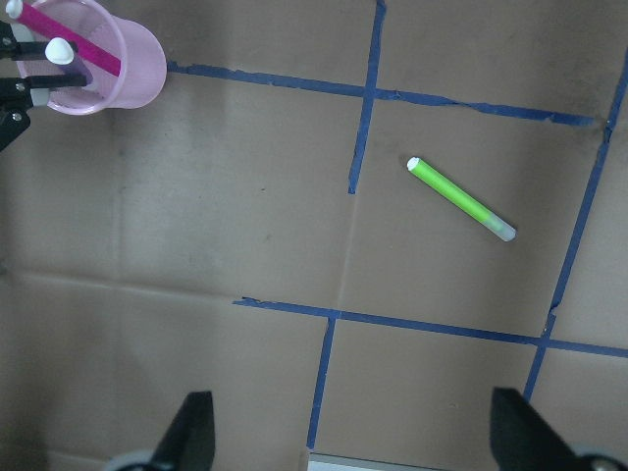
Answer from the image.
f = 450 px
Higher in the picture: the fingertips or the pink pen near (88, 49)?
The pink pen near (88, 49) is higher in the picture.
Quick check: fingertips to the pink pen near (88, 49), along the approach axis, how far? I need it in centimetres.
Close to 23.6 cm.
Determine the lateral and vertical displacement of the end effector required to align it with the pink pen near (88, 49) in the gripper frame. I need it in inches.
Move 8.0 in left and 7.6 in up.
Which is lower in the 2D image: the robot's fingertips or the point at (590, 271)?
In the 2D image, the robot's fingertips appear lower than the point at (590, 271).
